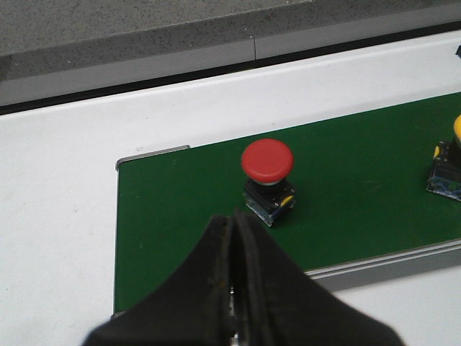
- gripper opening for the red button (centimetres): 3.8
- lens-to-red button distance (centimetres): 26.3
